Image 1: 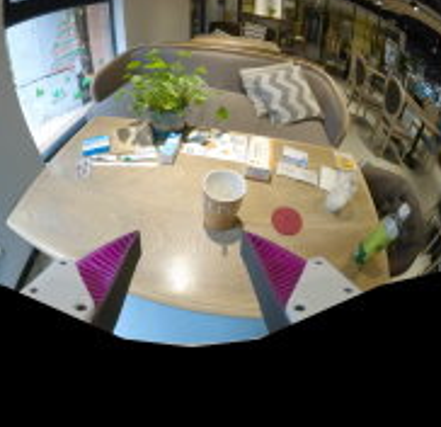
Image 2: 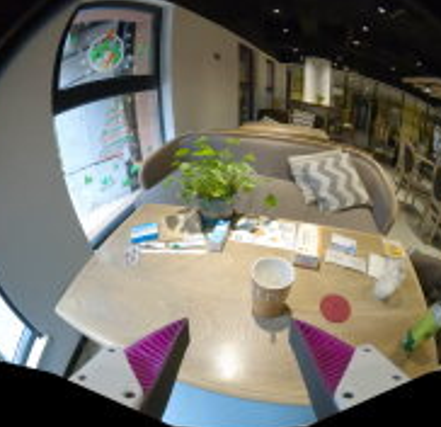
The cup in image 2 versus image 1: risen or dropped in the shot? Dropped.
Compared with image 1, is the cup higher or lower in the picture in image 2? Lower.
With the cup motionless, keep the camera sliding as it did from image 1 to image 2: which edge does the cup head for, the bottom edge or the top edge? The bottom edge.
